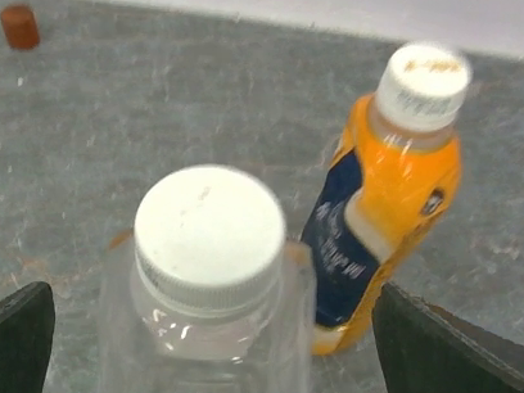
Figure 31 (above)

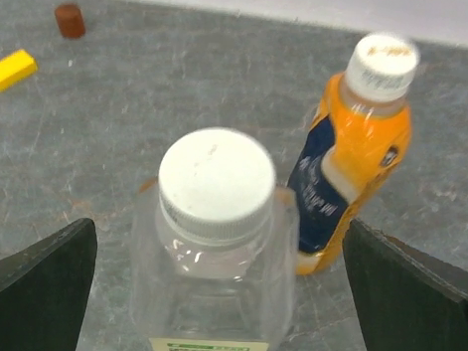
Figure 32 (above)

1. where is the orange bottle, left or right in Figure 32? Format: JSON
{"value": "right"}
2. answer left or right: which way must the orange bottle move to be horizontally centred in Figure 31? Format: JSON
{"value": "left"}
